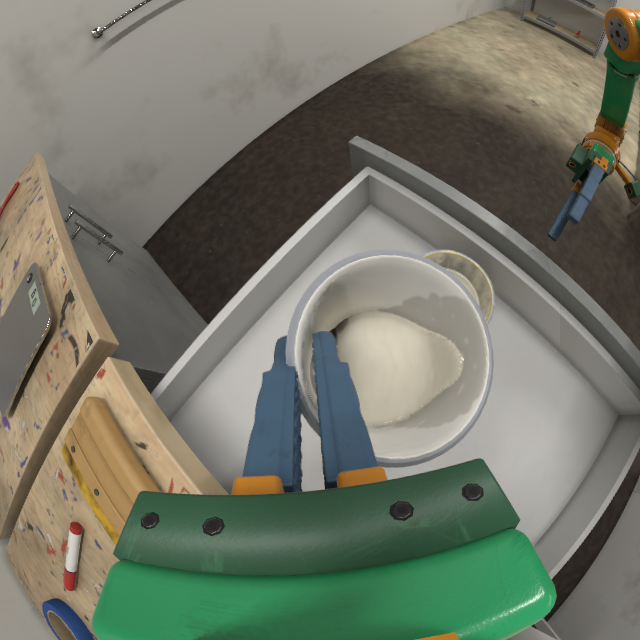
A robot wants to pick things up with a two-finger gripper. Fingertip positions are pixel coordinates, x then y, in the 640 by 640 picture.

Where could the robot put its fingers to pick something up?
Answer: [[65, 526], [92, 563]]

